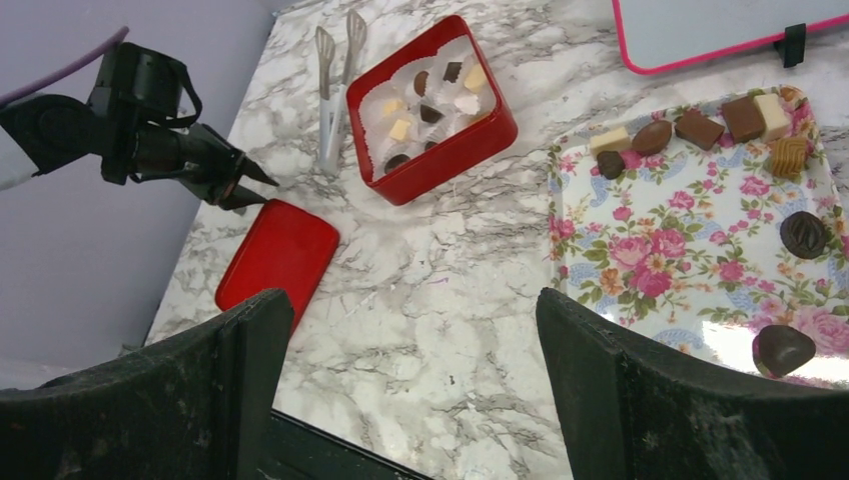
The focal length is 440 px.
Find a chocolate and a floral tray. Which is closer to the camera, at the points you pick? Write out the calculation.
Chocolate: at (803, 232), depth ≈ 31.8 cm
Floral tray: at (673, 260), depth ≈ 36.8 cm
Compare the depths: 31.8 < 36.8
Closer to the camera: chocolate
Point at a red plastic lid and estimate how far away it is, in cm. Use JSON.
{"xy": [281, 260], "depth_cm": 62.4}
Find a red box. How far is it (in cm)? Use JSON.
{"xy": [488, 137], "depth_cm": 47.4}
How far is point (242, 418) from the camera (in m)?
0.11
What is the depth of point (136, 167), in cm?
44.3
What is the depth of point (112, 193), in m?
0.73
